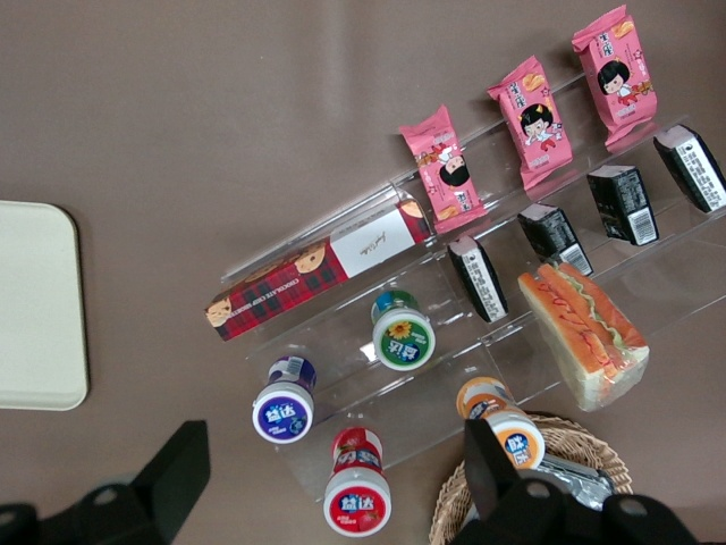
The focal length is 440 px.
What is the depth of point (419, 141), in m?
0.449
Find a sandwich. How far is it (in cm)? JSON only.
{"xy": [601, 351], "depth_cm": 31.3}
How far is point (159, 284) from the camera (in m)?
0.541
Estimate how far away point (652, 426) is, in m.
0.606
